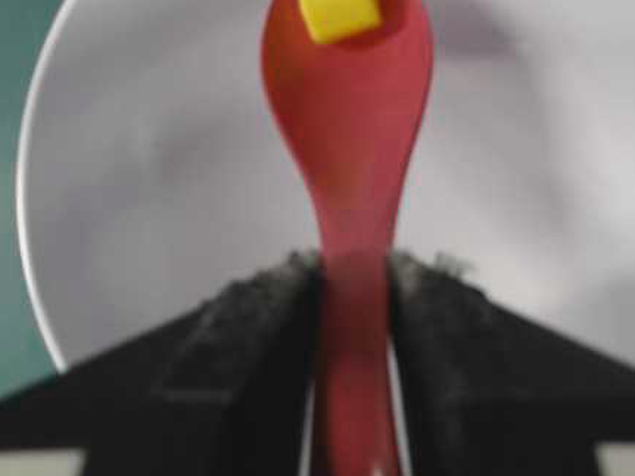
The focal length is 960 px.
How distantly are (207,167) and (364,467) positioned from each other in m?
0.101

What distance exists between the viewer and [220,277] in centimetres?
22.9

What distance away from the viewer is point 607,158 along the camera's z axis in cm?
21.8

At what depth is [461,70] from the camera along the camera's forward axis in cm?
23.3

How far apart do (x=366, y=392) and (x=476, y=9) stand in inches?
4.41

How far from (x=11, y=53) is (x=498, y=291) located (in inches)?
5.91

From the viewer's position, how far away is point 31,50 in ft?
0.889

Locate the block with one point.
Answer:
(338, 0)

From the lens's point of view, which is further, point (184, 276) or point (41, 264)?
point (184, 276)

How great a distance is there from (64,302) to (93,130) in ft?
0.123

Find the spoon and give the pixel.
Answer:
(349, 100)

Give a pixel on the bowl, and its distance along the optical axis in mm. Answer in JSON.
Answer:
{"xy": [610, 145], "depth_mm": 217}

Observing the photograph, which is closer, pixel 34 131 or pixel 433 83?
pixel 34 131

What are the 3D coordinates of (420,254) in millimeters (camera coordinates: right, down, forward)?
(26, 4, 238)

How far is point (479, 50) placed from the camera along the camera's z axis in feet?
0.759

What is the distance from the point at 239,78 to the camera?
0.741 ft

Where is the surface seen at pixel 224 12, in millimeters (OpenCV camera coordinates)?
(-21, -51, 218)

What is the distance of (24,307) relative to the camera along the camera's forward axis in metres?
0.269

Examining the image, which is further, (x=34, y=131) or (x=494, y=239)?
(x=494, y=239)

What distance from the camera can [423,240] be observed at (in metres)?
0.237
